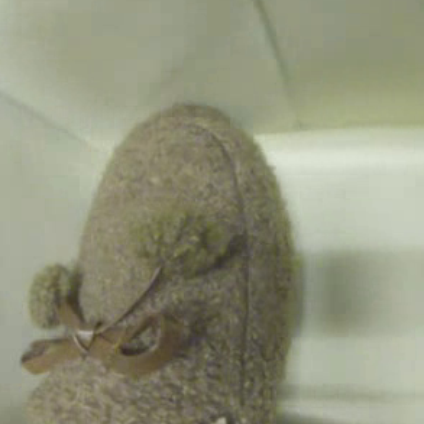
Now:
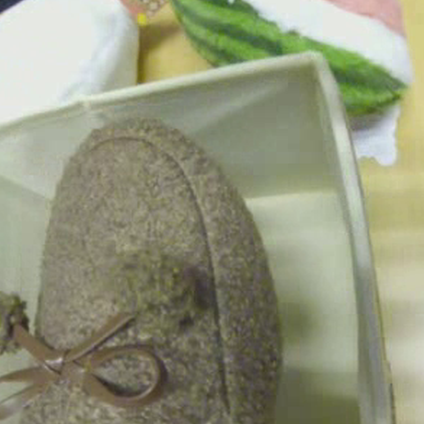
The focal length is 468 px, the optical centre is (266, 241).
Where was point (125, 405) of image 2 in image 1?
moved
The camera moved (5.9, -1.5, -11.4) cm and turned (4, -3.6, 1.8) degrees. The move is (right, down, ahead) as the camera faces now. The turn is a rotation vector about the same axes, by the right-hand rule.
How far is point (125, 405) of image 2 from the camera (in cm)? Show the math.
Match in image 1: it moved, so can't triangulate
Estimated depth ≈ 11.3 cm
